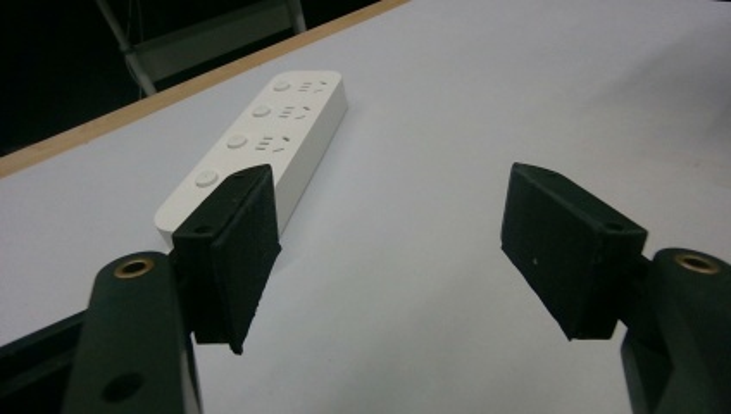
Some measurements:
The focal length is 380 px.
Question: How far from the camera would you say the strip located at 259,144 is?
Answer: 0.272 m.

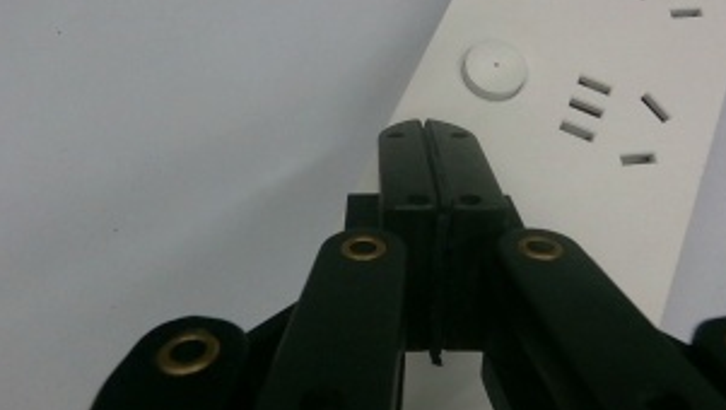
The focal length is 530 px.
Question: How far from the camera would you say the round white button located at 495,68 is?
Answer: 0.119 m.

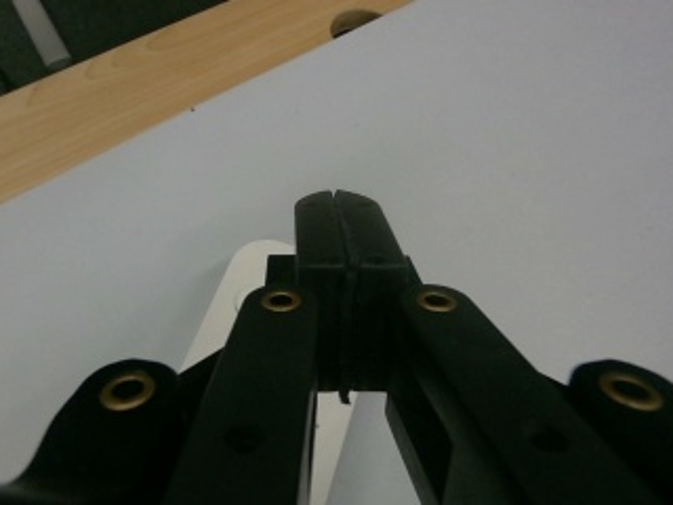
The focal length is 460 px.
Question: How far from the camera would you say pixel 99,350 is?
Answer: 0.198 m.

